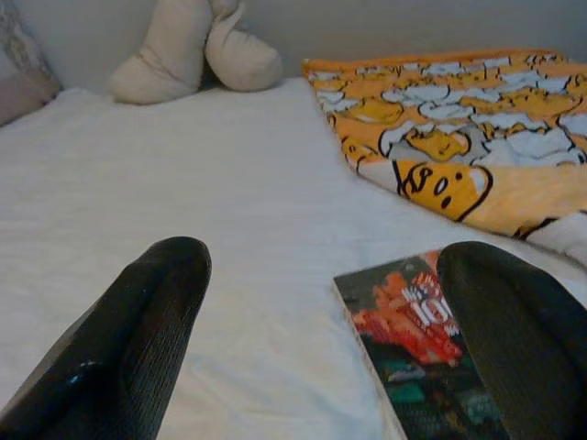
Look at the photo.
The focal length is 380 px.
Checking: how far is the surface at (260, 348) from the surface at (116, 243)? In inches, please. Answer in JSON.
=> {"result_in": 10.1}
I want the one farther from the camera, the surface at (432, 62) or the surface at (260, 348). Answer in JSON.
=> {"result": "surface at (432, 62)"}
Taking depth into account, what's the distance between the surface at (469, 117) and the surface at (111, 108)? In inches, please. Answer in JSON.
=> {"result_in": 34.7}
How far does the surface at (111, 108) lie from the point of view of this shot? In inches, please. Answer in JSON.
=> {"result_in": 38.6}
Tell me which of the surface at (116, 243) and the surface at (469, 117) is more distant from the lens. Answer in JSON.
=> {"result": "surface at (469, 117)"}
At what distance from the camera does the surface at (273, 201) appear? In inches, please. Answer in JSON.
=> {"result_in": 20.1}
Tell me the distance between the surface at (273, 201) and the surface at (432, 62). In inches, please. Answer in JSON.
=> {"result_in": 33.1}
